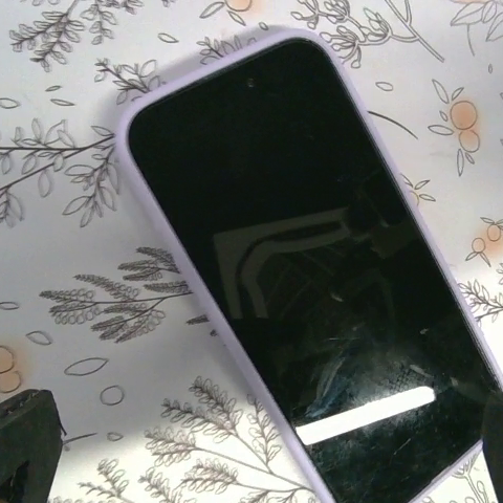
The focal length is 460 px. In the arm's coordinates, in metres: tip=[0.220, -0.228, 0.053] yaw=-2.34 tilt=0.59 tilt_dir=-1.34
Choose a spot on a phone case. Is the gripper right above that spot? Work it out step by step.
Phone case: at (201, 73)
Going straight down, the gripper lands at: (220, 369)
Gap right in the image ≈ -0.008 m
Gap up in the image ≈ 0.087 m
Image right, in the arm's axes = (cos(yaw), sin(yaw)) = (cos(-2.34), sin(-2.34)) = (-0.696, -0.718)
Image up, in the arm's axes = (-sin(yaw), cos(yaw)) = (0.718, -0.696)
Move = gap right × image right + gap up × image up = -0.008 × (-0.696, -0.718) + 0.087 × (0.718, -0.696) = (0.068, -0.055) m
New position = tip + move = (0.220, -0.228) + (0.068, -0.055) = (0.288, -0.283) m
Distance to move = √(0.068² + (-0.055)²) = 0.087 m
Lined up (within 0.02 m)? 0.087 ≥ 0.02, so no
